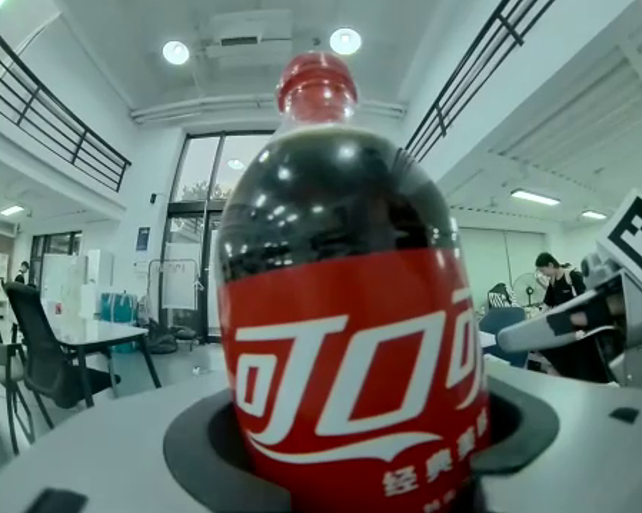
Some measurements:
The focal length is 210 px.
(1) how far away is the spot at pixel 260,80 from the camera in this shot
Use feet.
Solution: Depth: 12.7 feet.
(2) how far away is the spot at pixel 465,79 from the camera in this shot
Use feet.
Solution: Depth: 6.1 feet.
(3) how far away is the spot at pixel 182,369 from the camera in this shot
Use feet.
Solution: Depth: 8.2 feet.
(4) how far away is the spot at pixel 462,152 from the camera in this shot
Use feet.
Solution: Depth: 6.8 feet.
(5) how far away is the spot at pixel 465,166 from the camera in this shot
Use feet.
Solution: Depth: 7.4 feet.
